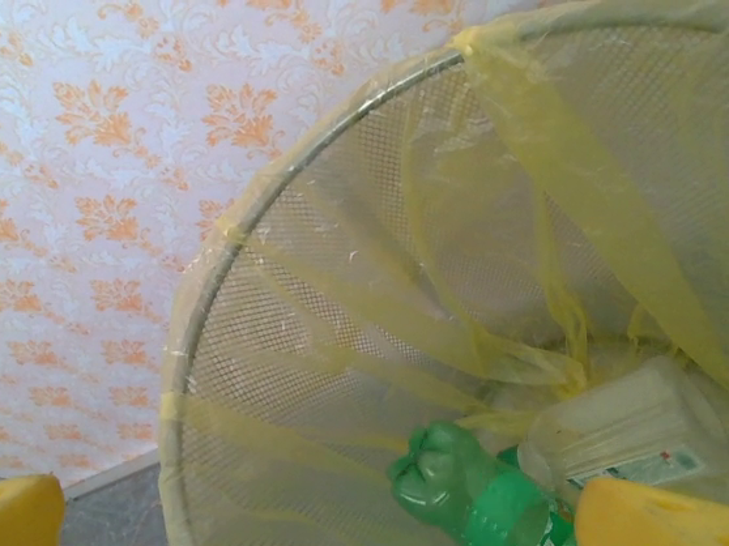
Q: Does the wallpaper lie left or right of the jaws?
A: Left.
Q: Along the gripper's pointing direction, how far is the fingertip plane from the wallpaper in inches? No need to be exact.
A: 12 inches.
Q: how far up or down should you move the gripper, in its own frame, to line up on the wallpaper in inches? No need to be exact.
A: 1 inch up.
